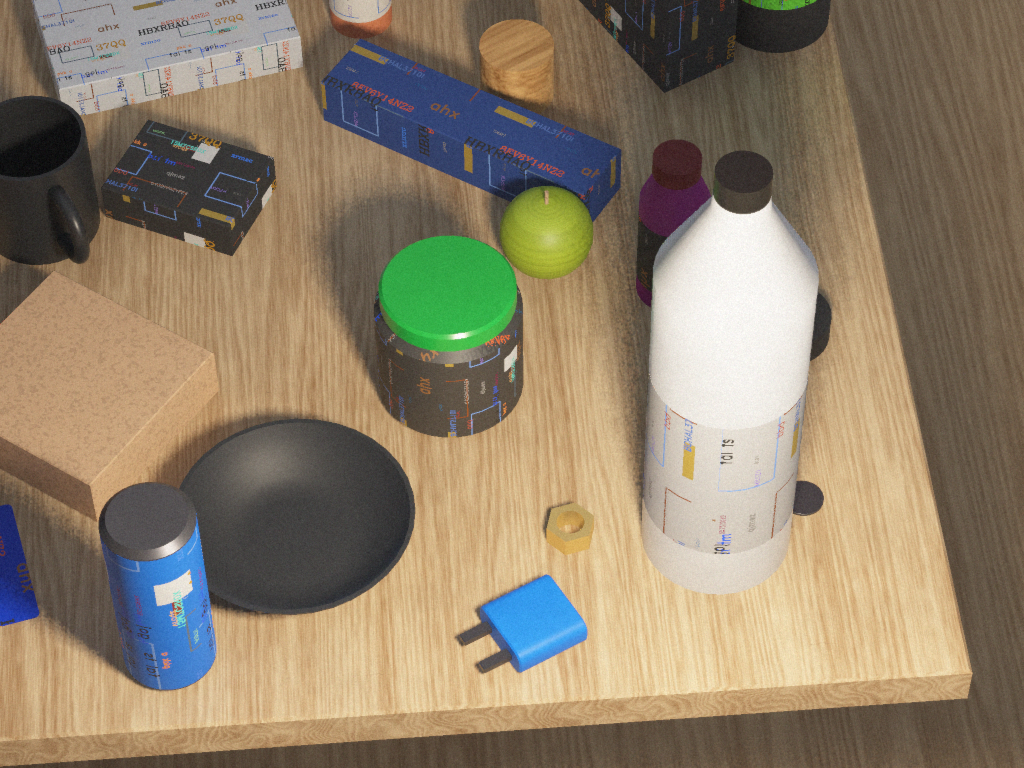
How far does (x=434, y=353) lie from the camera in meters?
1.71

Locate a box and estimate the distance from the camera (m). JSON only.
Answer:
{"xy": [92, 392], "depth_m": 1.744}

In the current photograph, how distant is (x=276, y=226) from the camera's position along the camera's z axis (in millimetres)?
1879

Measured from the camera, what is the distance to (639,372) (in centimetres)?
179.9

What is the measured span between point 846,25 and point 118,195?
4.252 feet

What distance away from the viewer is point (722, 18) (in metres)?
1.93

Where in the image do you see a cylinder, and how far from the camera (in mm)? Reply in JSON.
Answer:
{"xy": [518, 63], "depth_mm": 1909}

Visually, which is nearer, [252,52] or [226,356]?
[226,356]

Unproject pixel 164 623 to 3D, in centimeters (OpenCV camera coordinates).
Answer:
(-19.1, 13.2, 159.7)

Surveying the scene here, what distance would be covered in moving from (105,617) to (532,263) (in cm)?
35.2

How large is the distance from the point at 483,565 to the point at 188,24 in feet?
1.56

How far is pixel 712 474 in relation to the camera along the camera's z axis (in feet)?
5.26

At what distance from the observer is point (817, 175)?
1.90 m

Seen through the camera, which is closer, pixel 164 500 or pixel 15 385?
pixel 164 500

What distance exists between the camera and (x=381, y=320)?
1.72 m

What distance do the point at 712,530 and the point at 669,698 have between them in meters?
0.10

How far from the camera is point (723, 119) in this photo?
6.355 ft

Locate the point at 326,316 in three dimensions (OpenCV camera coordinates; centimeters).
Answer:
(-11.7, -4.3, 183.0)

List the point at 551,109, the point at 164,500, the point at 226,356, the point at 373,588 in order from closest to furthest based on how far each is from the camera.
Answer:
the point at 164,500, the point at 373,588, the point at 226,356, the point at 551,109
